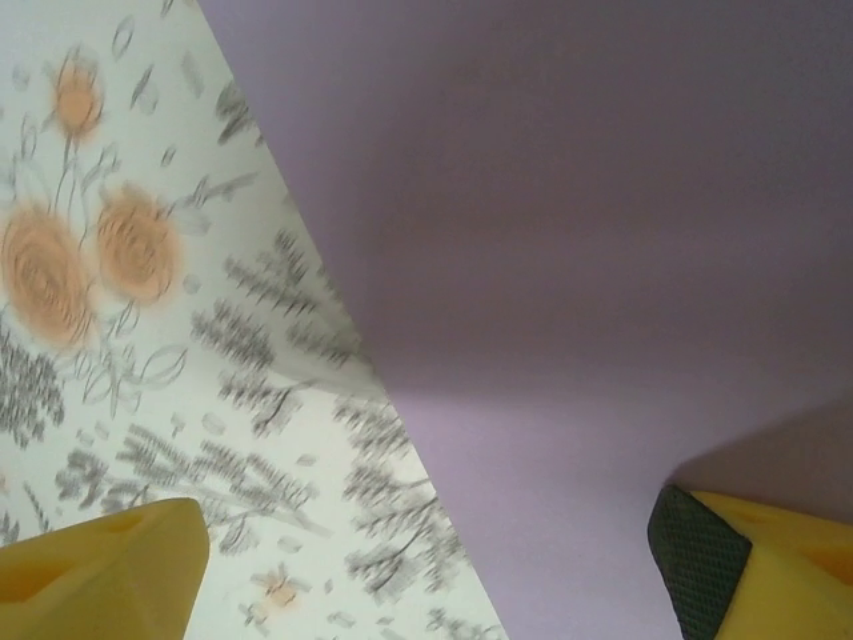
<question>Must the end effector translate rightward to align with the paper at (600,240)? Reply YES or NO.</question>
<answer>YES</answer>
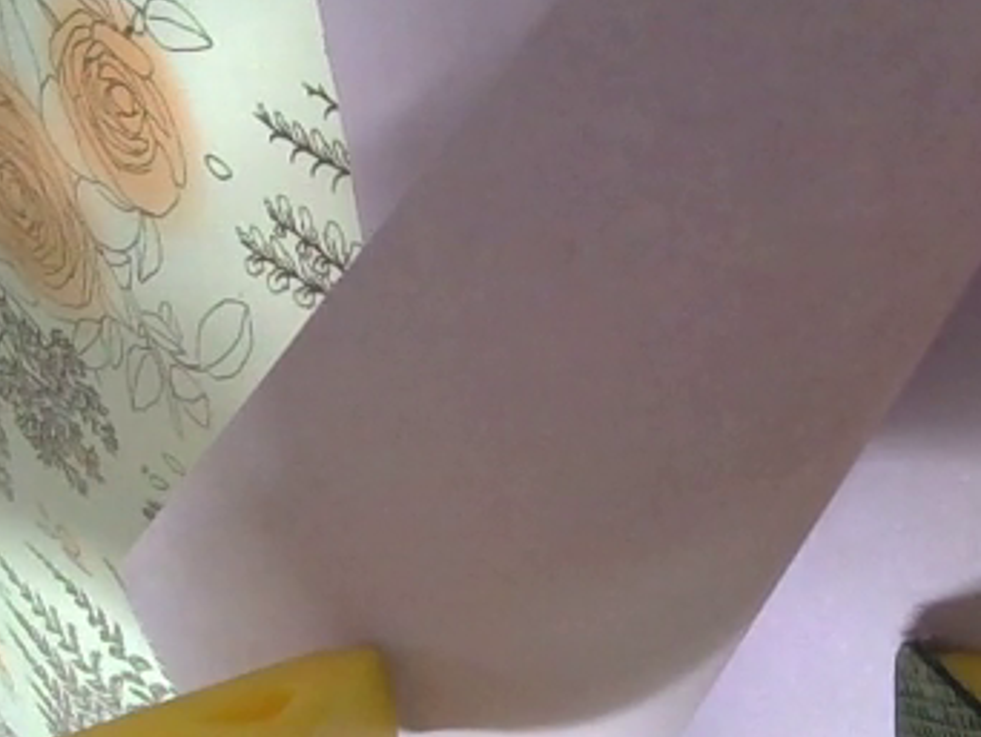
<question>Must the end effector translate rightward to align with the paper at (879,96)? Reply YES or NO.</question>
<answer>YES</answer>
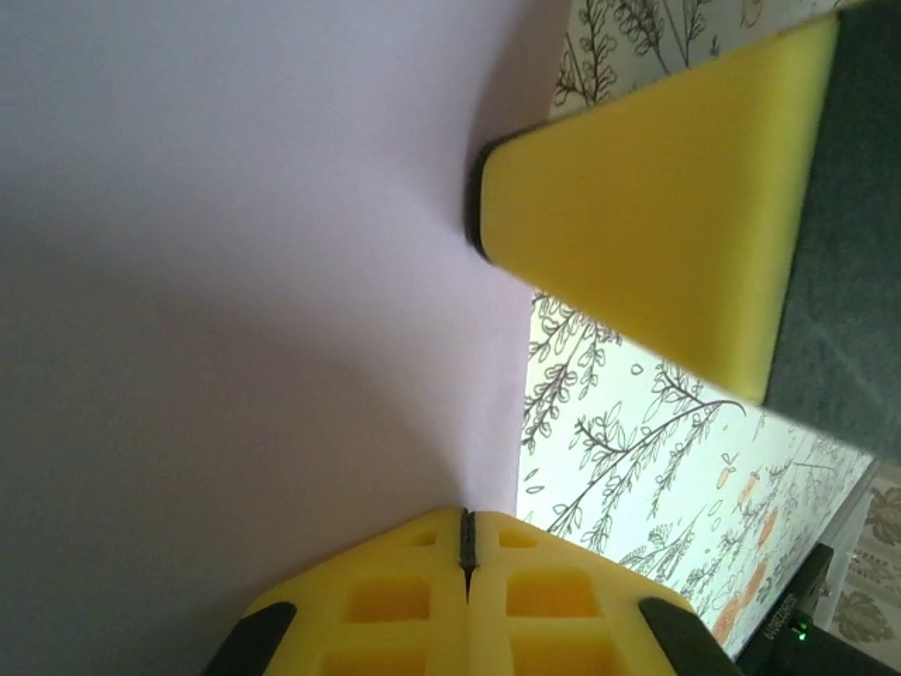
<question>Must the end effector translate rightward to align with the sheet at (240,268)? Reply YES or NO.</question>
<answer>NO</answer>
